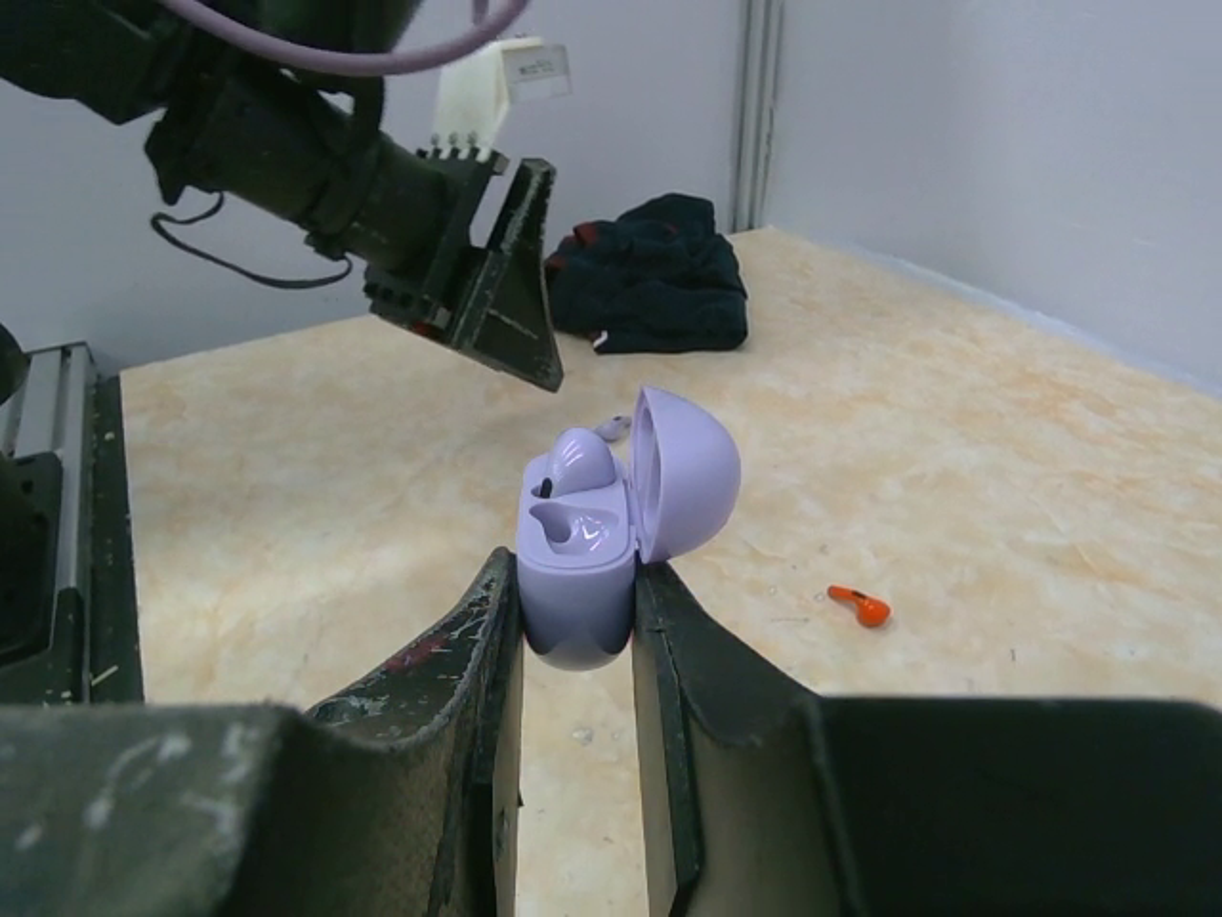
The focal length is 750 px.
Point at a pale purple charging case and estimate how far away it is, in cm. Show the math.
Location: (655, 507)
Opposite edges: (523, 620), (697, 407)
Apparent size = sqrt((697 - 523)^2 + (620 - 407)^2) = 275 px
True size ≈ 4.7 cm
Distance = focal length * true size / apparent size = 750 * 4.7 / 275 = 12.8 cm
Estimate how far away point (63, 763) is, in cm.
3.2
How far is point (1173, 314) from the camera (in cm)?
56.9
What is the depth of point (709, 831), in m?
0.061
